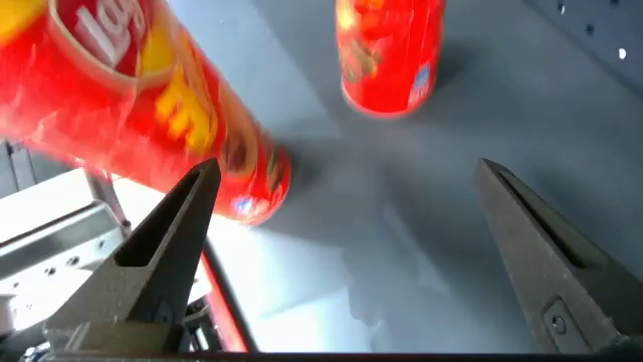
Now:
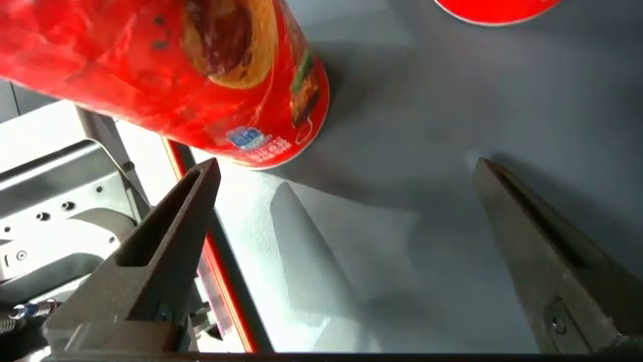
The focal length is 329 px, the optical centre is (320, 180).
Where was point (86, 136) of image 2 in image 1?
[94, 198]
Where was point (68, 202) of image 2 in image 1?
[74, 256]
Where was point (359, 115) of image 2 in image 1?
[317, 184]
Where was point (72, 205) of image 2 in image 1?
[77, 259]
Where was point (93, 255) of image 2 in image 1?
hidden
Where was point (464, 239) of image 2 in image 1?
[388, 265]
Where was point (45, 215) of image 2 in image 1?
[52, 269]
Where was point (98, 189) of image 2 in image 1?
[101, 243]
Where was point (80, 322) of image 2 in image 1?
on the gripper
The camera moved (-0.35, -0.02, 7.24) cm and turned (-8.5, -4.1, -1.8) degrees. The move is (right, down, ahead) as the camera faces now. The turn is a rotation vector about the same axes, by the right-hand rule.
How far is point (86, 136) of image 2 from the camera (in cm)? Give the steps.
Match in image 1: (94, 198)
Lens distortion: small
With the camera's turn undone = (94, 198) rotated by (8.5, 4.1, 1.8) degrees = (127, 143)
Parallax in x = 127 - 86 = 41 px
Pixels from centre = 127 - 320 = -193 px
Depth = (focal length * move right - pixels from centre * move ahead) / parallax = (329 * (-0.35) - (-193) * 7.24) / 41 = (-115.15 - (-1397.32)) / 41 = 1282.17 / 41 = 31.3 cm
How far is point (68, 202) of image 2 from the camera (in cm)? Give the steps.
Match in image 1: (74, 256)
Lens distortion: small
With the camera's turn undone = (74, 256) rotated by (8.5, 4.1, 1.8) degrees = (112, 197)
Parallax in x = 112 - 68 = 44 px
Pixels from centre = 112 - 320 = -208 px
Depth = (focal length * move right - pixels from centre * move ahead) / parallax = (329 * (-0.35) - (-208) * 7.24) / 44 = (-115.15 - (-1505.92)) / 44 = 1390.77 / 44 = 31.6 cm
